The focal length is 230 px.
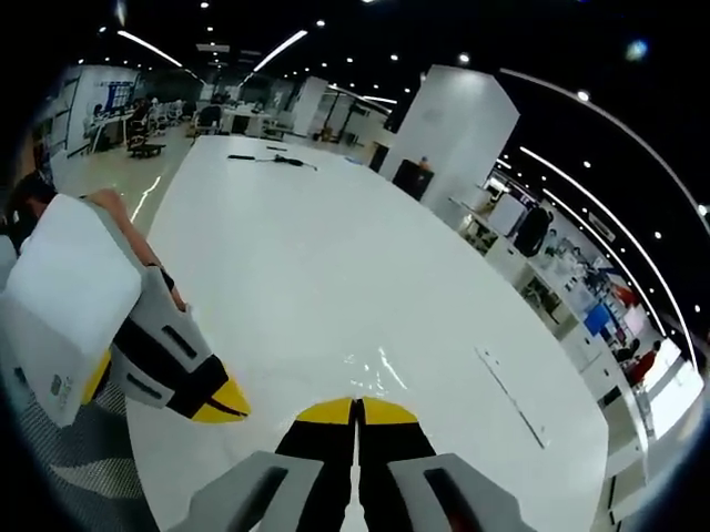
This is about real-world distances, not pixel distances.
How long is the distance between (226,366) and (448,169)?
2436 mm

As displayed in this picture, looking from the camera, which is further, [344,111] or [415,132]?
[344,111]

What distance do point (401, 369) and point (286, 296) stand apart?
0.670 feet

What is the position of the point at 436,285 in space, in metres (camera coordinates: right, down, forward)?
(0.204, 0.012, 0.570)

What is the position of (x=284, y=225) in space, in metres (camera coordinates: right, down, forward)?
(-0.161, -0.125, 0.502)

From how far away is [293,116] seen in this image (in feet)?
15.710

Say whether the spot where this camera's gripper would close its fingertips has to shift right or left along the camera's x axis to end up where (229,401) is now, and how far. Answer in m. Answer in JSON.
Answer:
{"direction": "left", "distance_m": 0.103}

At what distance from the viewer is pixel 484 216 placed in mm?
2027

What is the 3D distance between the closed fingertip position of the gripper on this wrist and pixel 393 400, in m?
0.187

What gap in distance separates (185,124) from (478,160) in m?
6.017

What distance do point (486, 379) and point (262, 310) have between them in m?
0.414

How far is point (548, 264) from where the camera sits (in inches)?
65.06

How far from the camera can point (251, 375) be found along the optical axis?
0.233 m

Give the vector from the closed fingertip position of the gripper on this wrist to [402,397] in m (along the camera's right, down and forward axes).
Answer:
(0.051, 0.103, 0.159)

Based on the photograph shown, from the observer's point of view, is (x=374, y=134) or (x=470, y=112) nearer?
(x=470, y=112)

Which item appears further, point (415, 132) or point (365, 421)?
point (415, 132)

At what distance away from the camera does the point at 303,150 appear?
1.277m

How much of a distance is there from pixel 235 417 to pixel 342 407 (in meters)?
0.117

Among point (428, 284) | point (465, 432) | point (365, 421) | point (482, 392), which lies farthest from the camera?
point (428, 284)

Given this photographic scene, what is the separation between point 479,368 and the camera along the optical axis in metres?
0.389

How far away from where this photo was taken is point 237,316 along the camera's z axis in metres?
0.284

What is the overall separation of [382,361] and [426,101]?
9.610 feet

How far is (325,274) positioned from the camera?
1.402ft

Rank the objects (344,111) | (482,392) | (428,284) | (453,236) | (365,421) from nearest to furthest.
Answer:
1. (365,421)
2. (482,392)
3. (428,284)
4. (453,236)
5. (344,111)

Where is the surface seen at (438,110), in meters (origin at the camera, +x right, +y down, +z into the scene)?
(0.916, -1.890, 1.967)

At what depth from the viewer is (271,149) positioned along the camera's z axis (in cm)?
105.0

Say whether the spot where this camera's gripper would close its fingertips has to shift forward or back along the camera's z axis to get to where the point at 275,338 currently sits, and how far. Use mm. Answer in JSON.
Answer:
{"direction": "forward", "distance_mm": 157}
